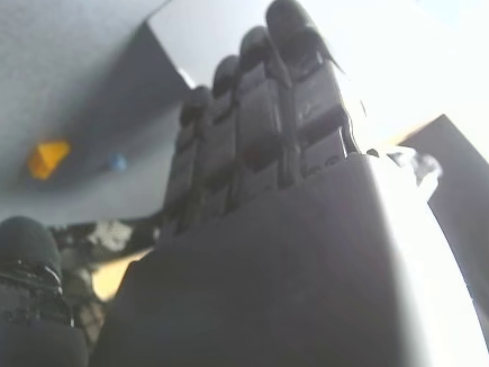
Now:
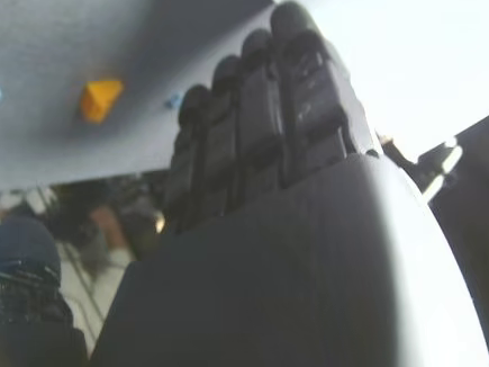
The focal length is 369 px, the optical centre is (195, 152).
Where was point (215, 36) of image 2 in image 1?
[156, 112]
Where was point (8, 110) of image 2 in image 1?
out of view
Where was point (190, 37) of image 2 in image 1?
[134, 112]
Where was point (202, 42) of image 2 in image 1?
[145, 116]
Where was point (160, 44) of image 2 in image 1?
[108, 116]
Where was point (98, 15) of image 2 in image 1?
[58, 93]
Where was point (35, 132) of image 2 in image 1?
out of view
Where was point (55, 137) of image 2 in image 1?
out of view
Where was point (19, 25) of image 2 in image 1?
out of view
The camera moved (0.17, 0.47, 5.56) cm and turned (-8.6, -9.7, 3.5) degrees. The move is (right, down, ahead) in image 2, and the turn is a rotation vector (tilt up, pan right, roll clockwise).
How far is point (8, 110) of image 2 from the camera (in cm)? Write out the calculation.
Same point in image 1: out of view, so can't triangulate
Depth ≈ 29.4 cm
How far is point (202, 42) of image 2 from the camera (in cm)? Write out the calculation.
Same point in image 1: (145, 116)
Lens distortion: small
Without the rotation = (145, 116) rotated by (8.6, 9.7, -3.5) degrees = (204, 61)
Shift in y = 61 - 42 = 19 px
Pixels from centre = 61 - 152 = -91 px
Depth = (focal length * move down - pixels from centre * move ahead) / shift = (369 * 0.47 - (-91) * 5.56) / 19 = (173.43 - (-505.96)) / 19 = 679.39 / 19 = 35.8 cm
